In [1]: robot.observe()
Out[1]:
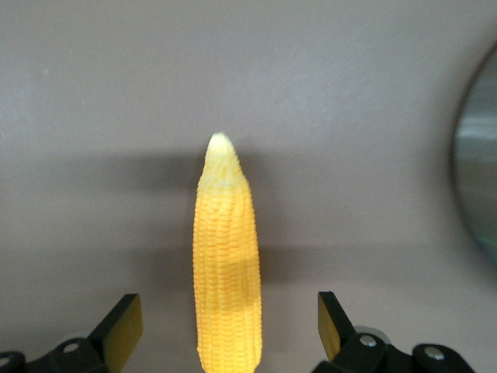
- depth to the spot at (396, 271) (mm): 238
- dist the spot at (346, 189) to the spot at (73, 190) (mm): 210
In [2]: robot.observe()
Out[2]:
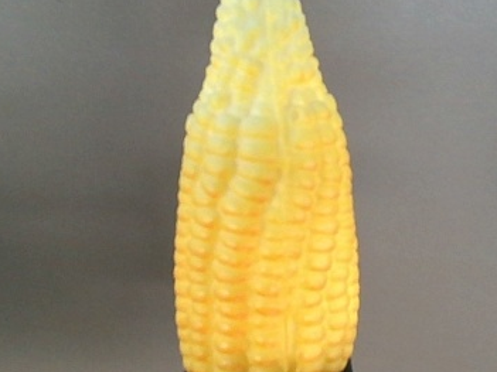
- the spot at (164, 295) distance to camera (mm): 409
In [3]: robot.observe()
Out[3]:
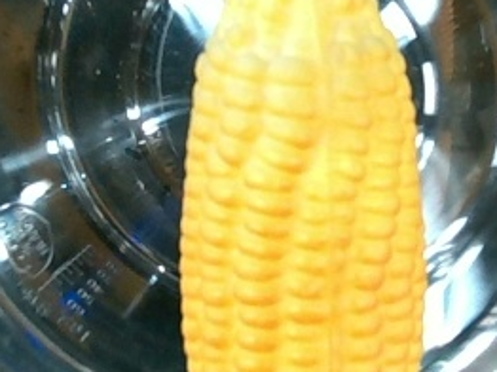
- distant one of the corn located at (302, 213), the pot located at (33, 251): pot
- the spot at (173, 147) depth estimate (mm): 316
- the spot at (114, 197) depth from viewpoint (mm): 313
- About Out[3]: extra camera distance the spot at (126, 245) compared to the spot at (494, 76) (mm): 78
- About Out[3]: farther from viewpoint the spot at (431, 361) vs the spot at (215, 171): spot at (431, 361)
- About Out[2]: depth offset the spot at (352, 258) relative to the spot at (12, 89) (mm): -238
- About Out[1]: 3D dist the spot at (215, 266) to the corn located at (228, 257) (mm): 10
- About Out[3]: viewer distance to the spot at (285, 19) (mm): 117
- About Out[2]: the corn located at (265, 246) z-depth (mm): 119
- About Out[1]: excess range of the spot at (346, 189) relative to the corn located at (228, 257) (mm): 34
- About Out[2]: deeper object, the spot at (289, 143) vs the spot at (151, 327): spot at (151, 327)
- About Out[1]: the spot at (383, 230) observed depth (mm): 233
